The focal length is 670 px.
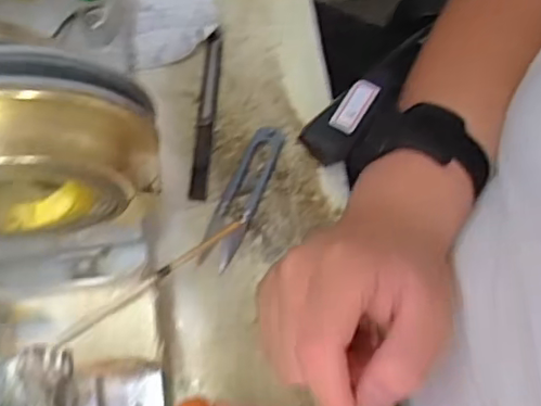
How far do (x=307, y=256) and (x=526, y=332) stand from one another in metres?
0.123

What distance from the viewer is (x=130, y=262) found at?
39.1 centimetres

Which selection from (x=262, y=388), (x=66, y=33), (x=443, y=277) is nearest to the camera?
(x=443, y=277)

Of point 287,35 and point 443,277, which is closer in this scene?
point 443,277

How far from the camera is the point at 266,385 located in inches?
15.41

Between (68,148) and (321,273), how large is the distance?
4.97 inches

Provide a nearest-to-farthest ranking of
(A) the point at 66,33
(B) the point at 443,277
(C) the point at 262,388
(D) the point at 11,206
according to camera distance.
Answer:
(D) the point at 11,206
(B) the point at 443,277
(C) the point at 262,388
(A) the point at 66,33

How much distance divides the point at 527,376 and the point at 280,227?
0.164 meters

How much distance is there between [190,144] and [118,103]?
7.44 inches

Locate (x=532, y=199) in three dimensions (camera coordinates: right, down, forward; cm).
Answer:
(13.7, -0.2, 35.4)

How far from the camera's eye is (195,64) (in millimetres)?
454

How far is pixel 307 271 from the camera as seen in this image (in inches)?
12.76

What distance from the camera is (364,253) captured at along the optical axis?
0.314 metres

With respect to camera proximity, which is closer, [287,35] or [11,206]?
[11,206]

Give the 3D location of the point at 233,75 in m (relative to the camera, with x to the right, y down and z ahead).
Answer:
(-0.025, -0.087, 0.454)

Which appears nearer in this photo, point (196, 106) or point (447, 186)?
point (447, 186)

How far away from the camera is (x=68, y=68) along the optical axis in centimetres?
24.8

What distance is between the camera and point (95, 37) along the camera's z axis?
0.429 m

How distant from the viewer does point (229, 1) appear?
0.472 metres

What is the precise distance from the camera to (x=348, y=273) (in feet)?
0.999

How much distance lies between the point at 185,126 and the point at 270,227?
0.296 feet

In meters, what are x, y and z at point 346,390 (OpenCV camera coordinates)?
(0.034, 0.083, 0.299)

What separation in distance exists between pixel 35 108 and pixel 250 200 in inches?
8.02
